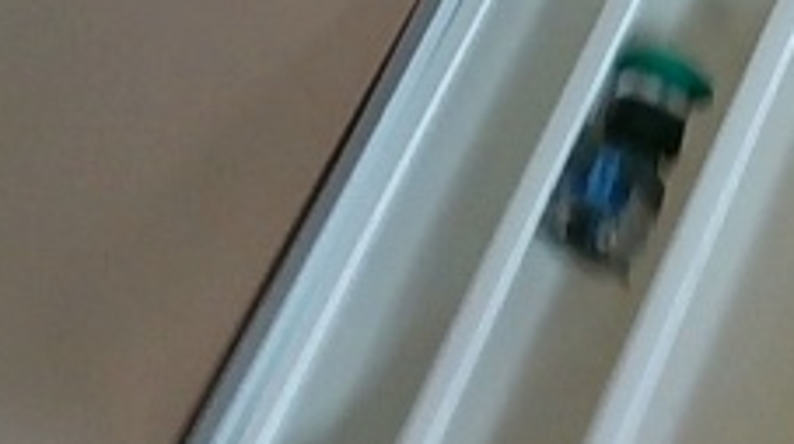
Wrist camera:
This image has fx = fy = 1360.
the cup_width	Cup not found
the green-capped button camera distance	47.3 cm
